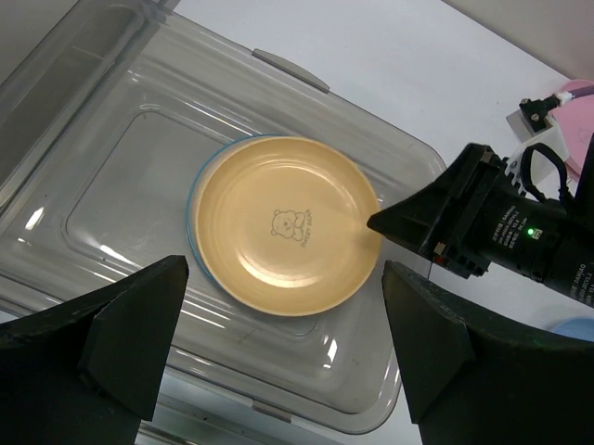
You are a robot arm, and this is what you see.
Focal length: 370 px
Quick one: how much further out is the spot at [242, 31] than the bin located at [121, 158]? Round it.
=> approx. 9cm
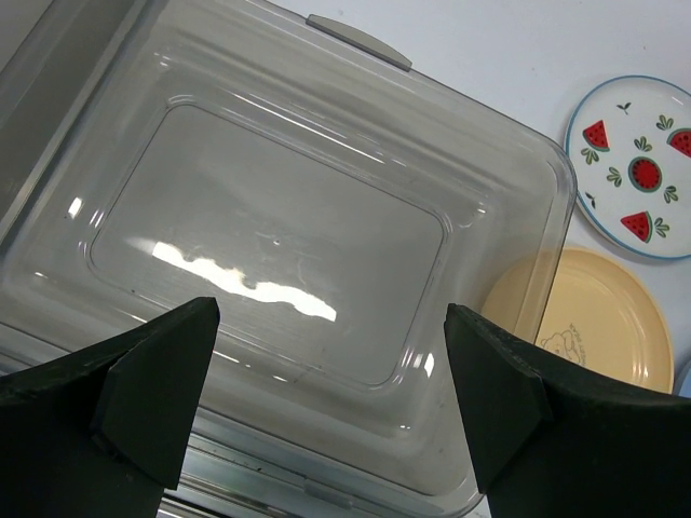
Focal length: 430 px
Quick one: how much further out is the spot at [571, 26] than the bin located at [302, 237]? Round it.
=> approx. 9cm
